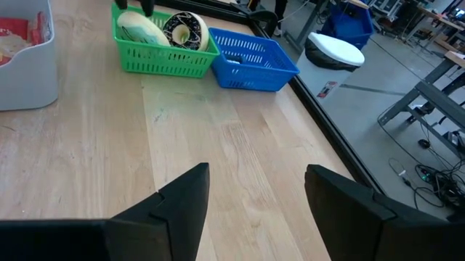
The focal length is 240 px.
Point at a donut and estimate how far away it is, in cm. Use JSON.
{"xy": [184, 27], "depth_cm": 37.7}
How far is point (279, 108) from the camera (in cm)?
43.0
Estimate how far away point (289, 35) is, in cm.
309.1
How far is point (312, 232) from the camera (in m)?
0.28
